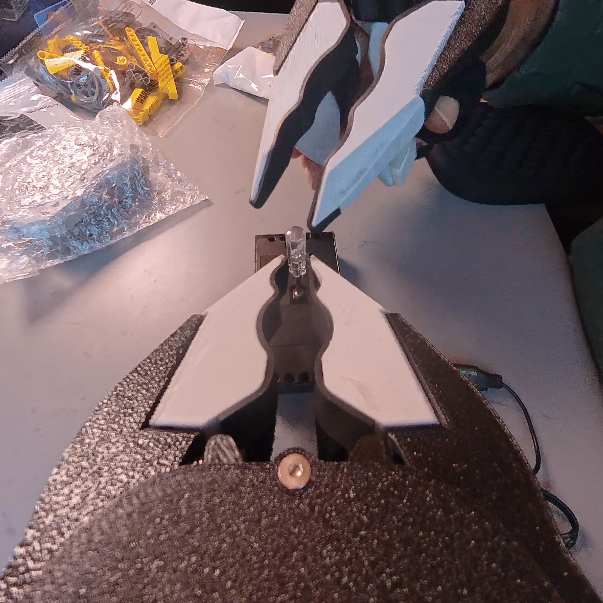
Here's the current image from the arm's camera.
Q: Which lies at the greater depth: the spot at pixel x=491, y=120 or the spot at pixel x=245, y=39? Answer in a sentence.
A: The spot at pixel x=245, y=39 is deeper.
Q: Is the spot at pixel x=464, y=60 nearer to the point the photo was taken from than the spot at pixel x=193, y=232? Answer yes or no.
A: yes
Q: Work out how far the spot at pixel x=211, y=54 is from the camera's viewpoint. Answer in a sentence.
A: Its depth is about 331 millimetres.
